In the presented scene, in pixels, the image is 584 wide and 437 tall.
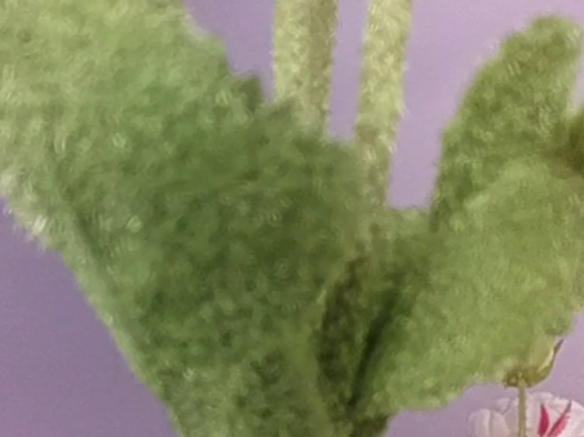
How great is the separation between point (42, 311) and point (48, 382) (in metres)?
0.065

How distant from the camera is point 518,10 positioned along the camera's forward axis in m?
0.572

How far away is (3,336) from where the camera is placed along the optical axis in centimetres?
38.8

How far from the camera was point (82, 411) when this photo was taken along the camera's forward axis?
436 millimetres

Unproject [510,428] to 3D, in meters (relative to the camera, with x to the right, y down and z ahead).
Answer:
(0.082, 0.078, 0.173)

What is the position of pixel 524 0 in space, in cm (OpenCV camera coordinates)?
(28.7, -27.0, 56.9)

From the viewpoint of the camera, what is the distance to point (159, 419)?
0.537m

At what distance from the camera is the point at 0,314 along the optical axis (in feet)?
1.289

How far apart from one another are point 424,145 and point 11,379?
50.7 cm

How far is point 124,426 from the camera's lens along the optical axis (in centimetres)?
47.9

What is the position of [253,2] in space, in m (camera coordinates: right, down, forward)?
(-0.049, -0.278, 0.635)

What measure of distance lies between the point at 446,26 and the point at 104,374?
0.552m

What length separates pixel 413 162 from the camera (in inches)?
24.35

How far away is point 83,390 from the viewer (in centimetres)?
44.9

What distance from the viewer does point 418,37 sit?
1.987 ft
